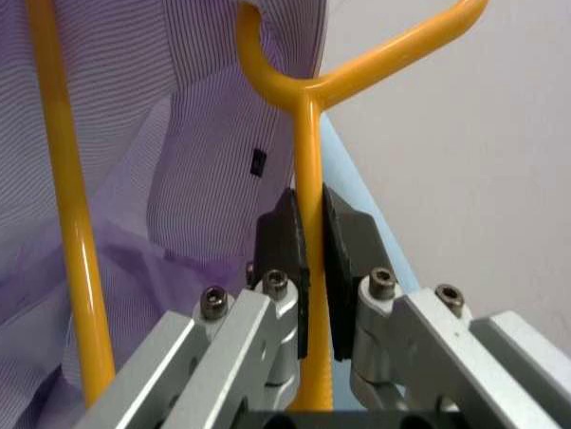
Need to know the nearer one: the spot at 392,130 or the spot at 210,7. The spot at 210,7, I think.
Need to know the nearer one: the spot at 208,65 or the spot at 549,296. The spot at 208,65, I think.
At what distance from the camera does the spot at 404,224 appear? Approximately 59.3 cm.
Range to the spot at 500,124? Maybe 54.7 cm.
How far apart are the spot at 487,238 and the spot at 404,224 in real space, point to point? Just about 14.1 cm.
